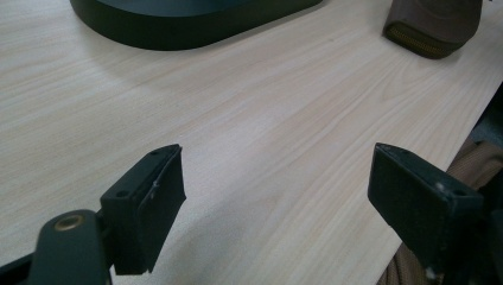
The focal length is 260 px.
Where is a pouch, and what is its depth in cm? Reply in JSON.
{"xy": [433, 26], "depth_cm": 26.1}
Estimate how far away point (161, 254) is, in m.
0.128
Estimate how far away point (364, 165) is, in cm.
18.1
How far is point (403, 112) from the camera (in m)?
0.221
